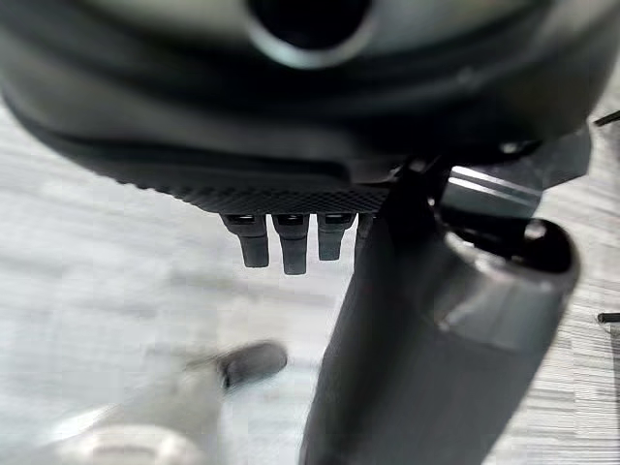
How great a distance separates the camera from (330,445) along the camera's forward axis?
0.077 m

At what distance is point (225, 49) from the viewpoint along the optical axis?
0.042m

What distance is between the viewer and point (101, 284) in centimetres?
53.4

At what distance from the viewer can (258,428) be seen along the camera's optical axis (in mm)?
566

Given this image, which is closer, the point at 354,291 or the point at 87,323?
the point at 354,291

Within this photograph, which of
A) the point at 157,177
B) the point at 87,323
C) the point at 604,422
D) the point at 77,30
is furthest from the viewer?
the point at 604,422

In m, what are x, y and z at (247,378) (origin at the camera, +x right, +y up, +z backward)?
(-0.131, -0.227, -0.497)

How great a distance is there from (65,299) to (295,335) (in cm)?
41.9

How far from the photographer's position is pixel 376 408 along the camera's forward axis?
2.54 inches

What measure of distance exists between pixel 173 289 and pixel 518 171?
604mm

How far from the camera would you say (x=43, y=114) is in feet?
0.160

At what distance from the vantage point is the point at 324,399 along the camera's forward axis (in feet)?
0.262

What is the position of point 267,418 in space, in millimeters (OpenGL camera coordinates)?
(-111, -339, -572)

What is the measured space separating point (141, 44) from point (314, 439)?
0.316 ft

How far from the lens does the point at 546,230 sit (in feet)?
0.205

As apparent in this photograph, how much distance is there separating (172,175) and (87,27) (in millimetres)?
29

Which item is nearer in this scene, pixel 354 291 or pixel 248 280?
pixel 354 291

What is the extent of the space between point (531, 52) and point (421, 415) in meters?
0.067

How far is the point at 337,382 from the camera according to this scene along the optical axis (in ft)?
0.242

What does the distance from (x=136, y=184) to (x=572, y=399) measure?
112.4 centimetres

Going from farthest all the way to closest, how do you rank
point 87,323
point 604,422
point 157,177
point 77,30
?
1. point 604,422
2. point 87,323
3. point 157,177
4. point 77,30

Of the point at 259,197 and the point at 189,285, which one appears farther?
the point at 189,285

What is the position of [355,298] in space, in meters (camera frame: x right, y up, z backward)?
(0.007, -0.013, -0.069)
